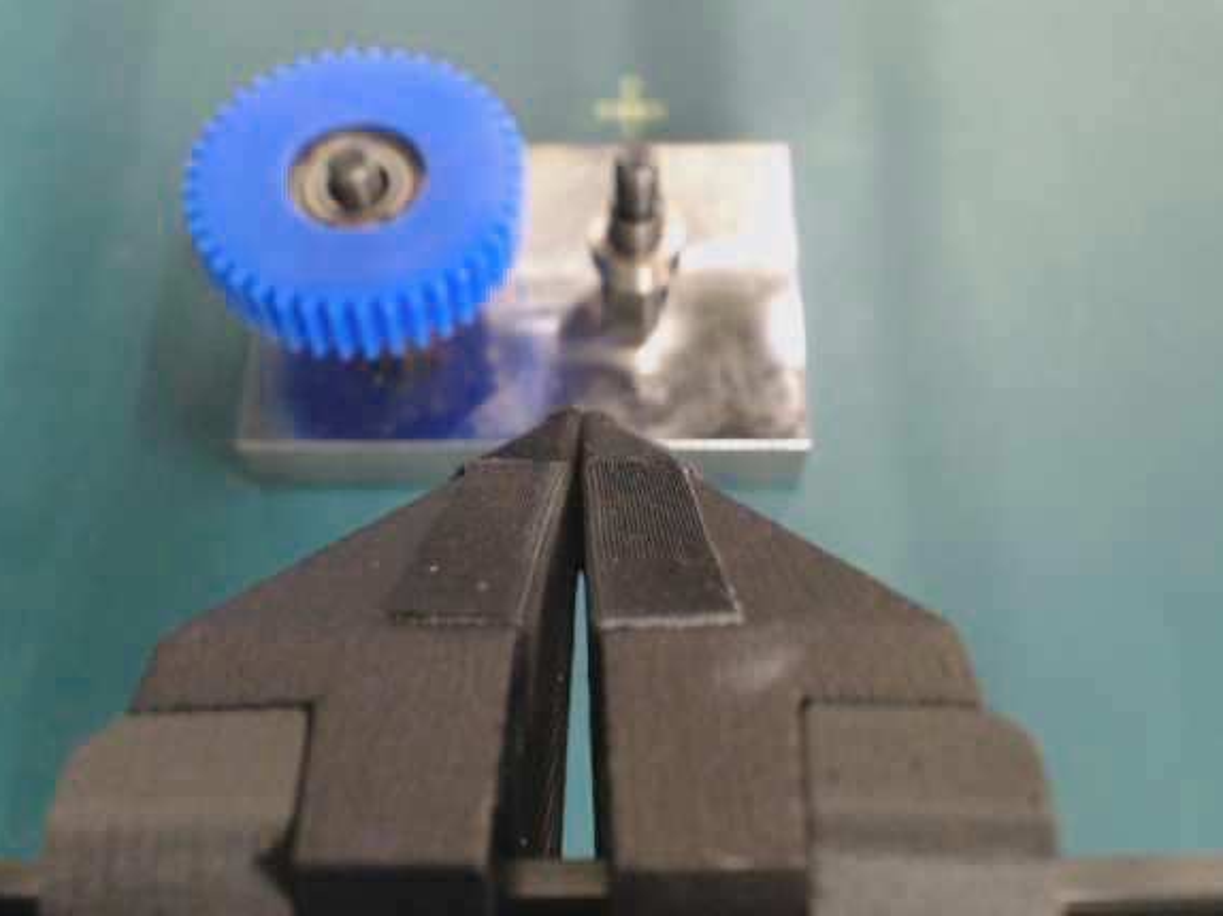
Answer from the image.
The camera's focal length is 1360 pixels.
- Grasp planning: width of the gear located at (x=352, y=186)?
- approximately 8.1 centimeters
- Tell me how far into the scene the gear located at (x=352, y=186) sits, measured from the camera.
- approximately 32.9 centimeters
